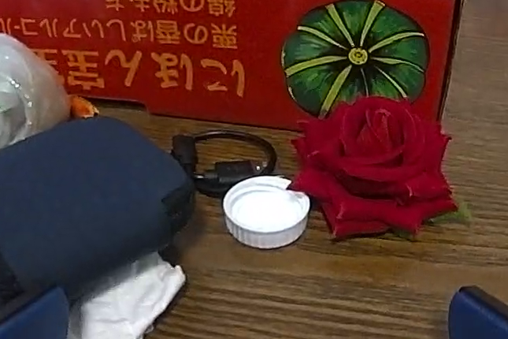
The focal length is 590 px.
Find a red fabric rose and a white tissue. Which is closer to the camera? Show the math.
Red fabric rose: at (370, 160), depth ≈ 19.2 cm
White tissue: at (116, 313), depth ≈ 16.2 cm
Compare the depths: 16.2 < 19.2
Closer to the camera: white tissue
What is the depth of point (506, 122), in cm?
26.4
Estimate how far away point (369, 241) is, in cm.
20.1
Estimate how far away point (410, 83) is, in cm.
22.9
